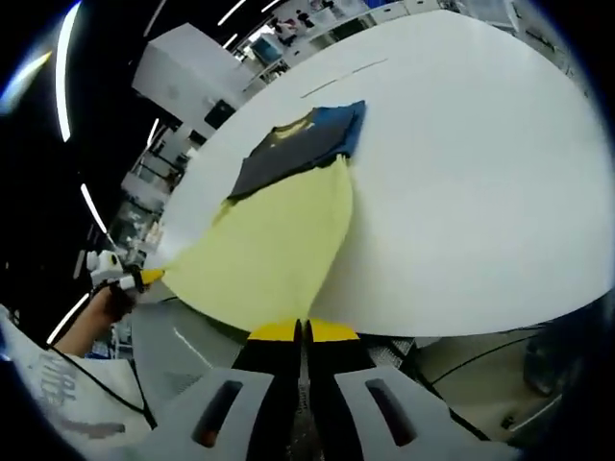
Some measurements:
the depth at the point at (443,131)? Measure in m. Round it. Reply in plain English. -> The camera is 0.19 m from the point at (443,131).
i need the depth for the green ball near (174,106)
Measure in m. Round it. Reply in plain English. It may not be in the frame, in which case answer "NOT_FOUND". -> NOT_FOUND
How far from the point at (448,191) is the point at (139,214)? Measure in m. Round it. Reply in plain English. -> Best guess: 7.87 m.
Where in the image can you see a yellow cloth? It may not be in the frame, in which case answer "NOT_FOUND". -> (279,245)
